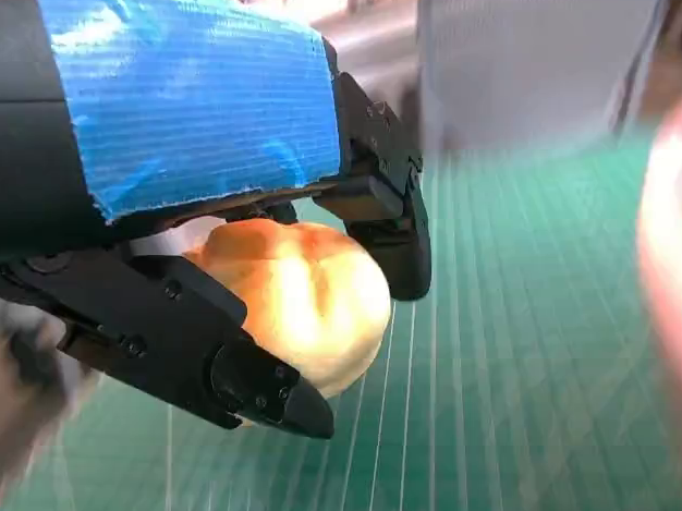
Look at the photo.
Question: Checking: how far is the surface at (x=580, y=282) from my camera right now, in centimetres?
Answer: 21.5

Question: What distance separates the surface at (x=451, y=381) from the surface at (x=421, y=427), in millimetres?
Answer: 26

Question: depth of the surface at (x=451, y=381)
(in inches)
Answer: 7.1

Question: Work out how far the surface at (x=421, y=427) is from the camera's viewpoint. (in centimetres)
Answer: 16.4

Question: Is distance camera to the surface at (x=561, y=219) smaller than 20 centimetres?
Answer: Nope

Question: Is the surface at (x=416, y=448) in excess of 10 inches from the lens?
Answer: Nope

